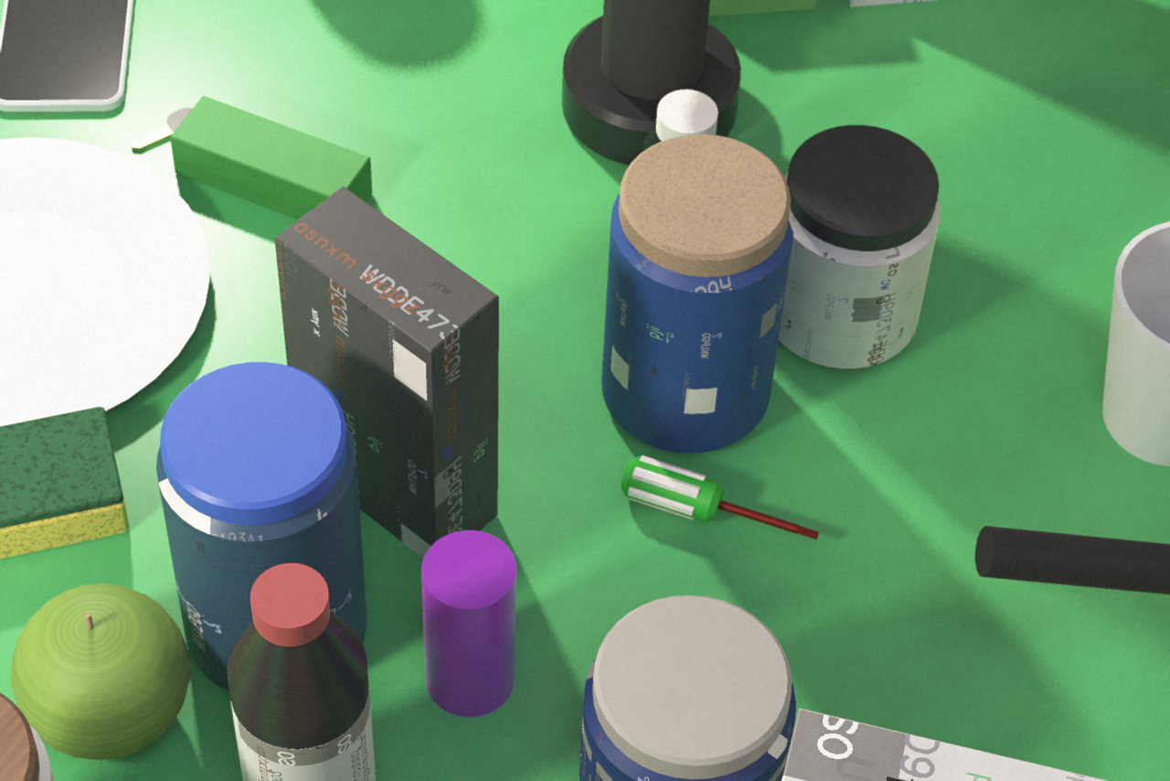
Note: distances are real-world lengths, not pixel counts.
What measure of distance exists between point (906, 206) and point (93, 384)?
1.325ft

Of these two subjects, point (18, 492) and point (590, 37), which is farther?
point (590, 37)

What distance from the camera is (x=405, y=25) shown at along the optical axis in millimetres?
1408

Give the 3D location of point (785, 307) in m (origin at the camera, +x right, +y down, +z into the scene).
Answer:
(0.099, -0.041, 1.246)

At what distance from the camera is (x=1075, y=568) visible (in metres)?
1.056

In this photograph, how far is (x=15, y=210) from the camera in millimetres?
1308

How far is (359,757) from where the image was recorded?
3.402 feet

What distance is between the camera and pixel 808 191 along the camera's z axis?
1.197 meters

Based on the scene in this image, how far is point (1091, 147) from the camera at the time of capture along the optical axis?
136.6 cm

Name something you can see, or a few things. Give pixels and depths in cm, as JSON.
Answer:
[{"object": "jar", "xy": [687, 697], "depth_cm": 103.4}, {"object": "block", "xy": [264, 159], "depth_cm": 130.2}]

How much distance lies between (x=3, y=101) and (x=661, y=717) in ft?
1.817

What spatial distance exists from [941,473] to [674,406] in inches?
5.50

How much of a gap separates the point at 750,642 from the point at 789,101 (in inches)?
16.71

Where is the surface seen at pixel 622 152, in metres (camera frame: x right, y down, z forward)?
(0.020, -0.127, 1.335)

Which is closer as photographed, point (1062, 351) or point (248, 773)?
point (248, 773)

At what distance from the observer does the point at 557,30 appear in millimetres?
1409

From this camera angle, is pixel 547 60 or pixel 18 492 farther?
pixel 547 60

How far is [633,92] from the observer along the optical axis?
1328 mm
